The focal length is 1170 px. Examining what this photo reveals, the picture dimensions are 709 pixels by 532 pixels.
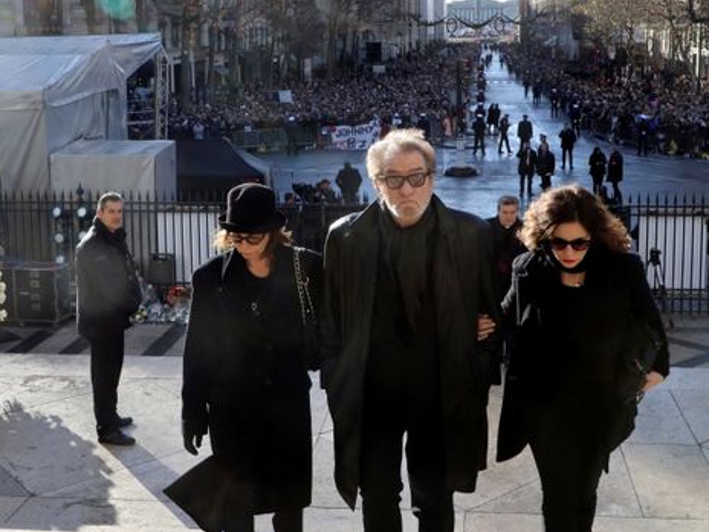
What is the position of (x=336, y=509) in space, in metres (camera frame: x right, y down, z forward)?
(-0.10, 1.42, 6.82)

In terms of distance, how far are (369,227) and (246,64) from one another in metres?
68.4

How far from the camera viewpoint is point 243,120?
38384 mm

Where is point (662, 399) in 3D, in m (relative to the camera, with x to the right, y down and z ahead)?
(2.41, 1.05, 9.05)

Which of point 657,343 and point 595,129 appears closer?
point 657,343

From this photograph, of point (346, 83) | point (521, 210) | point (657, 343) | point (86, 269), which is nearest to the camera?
point (657, 343)

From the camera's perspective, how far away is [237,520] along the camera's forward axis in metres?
4.59

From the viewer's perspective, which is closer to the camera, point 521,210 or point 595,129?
point 521,210

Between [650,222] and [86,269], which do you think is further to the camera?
[650,222]

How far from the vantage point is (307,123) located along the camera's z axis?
38976mm

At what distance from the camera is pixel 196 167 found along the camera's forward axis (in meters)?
20.5

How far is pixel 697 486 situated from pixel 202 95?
53282 millimetres

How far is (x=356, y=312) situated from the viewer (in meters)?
4.09

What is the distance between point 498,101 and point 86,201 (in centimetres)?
5995

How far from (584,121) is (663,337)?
43.1m

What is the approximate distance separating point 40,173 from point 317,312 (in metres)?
13.3

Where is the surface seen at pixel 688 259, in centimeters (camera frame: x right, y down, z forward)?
(410, -9, 1420)

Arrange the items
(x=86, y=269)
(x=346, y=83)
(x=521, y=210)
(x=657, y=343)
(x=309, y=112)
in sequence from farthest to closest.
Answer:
1. (x=346, y=83)
2. (x=309, y=112)
3. (x=521, y=210)
4. (x=86, y=269)
5. (x=657, y=343)

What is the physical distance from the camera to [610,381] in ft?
14.2

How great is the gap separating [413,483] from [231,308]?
0.97 meters

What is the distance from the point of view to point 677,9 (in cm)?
5415

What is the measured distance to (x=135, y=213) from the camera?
1571cm

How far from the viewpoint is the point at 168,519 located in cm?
670
